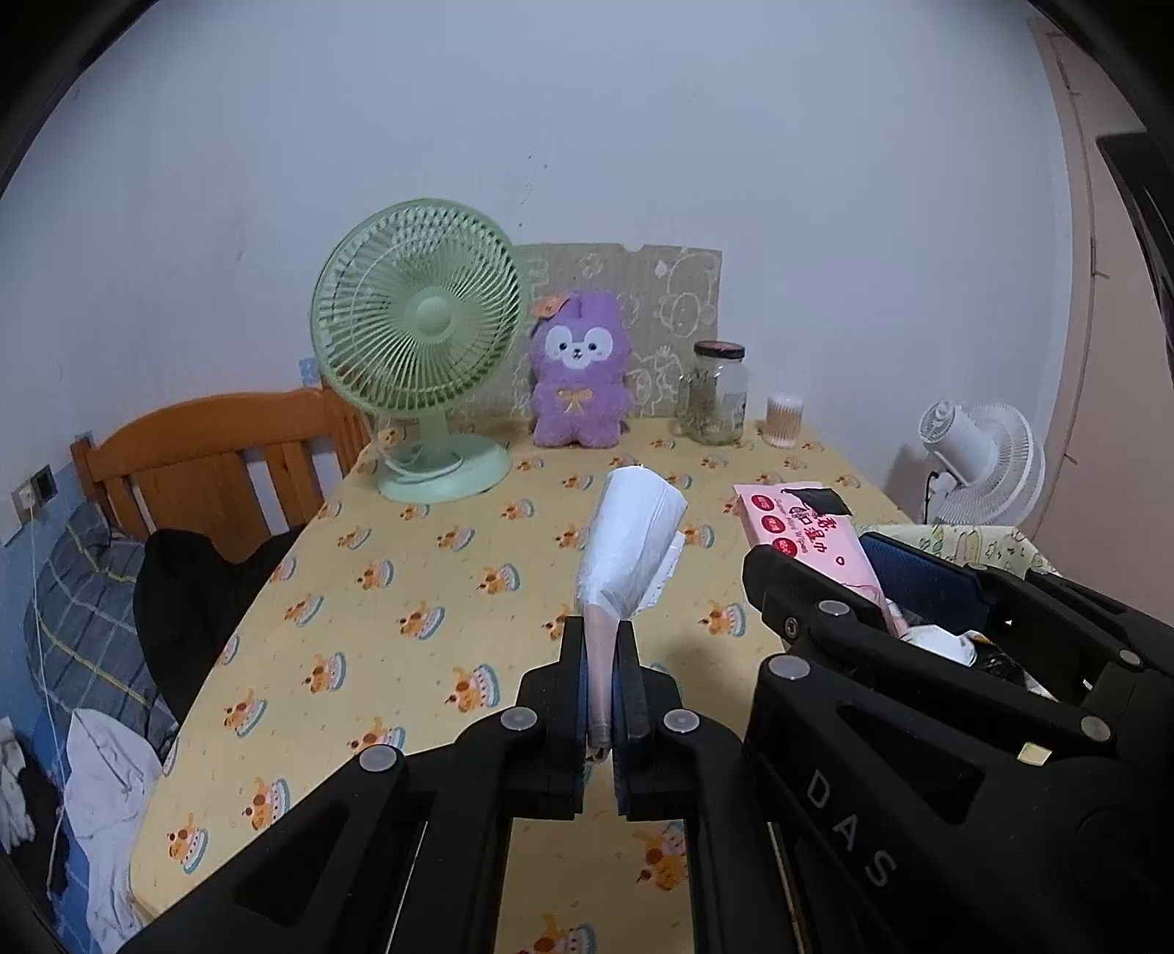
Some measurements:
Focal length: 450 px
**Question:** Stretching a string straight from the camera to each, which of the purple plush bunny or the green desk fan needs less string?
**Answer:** The green desk fan

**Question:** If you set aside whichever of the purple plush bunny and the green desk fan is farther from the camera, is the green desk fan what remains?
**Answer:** Yes

